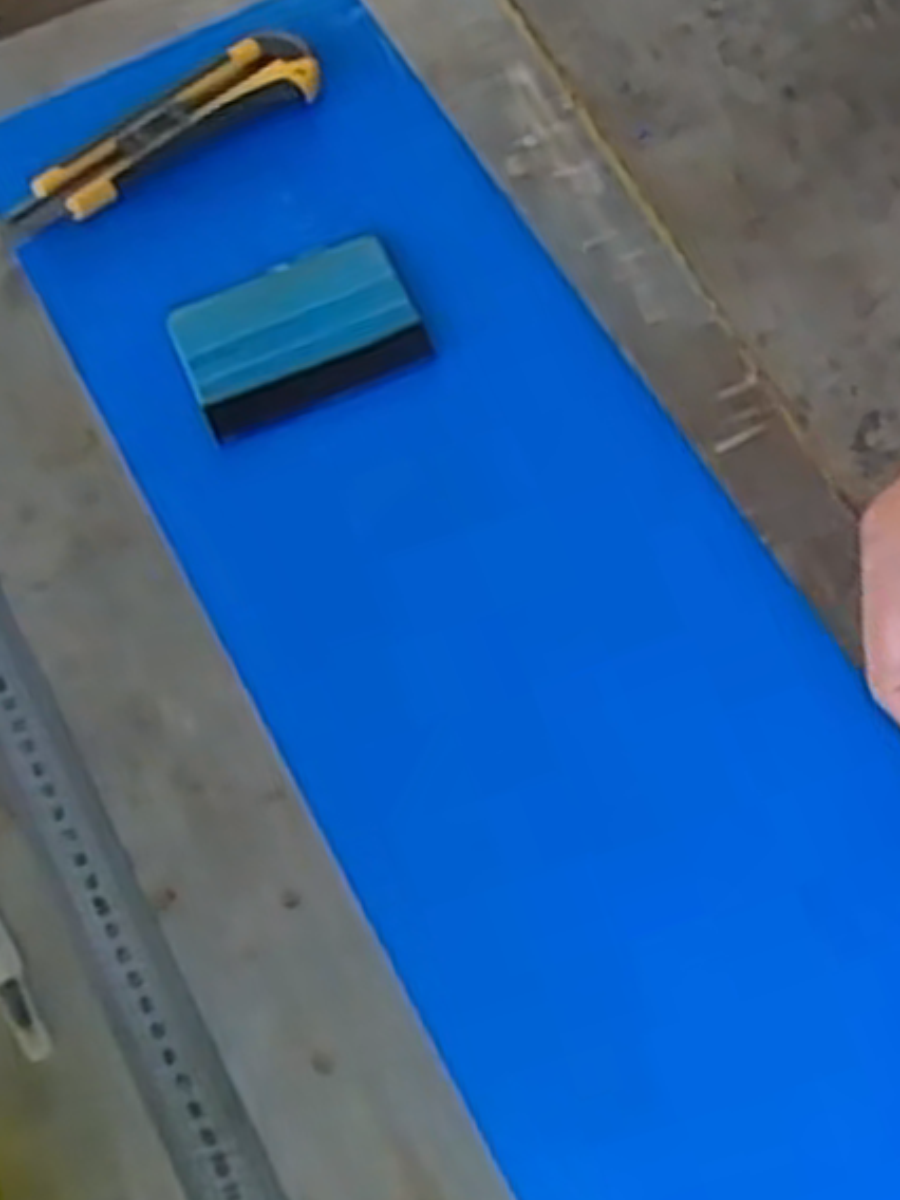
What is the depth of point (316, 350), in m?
0.70
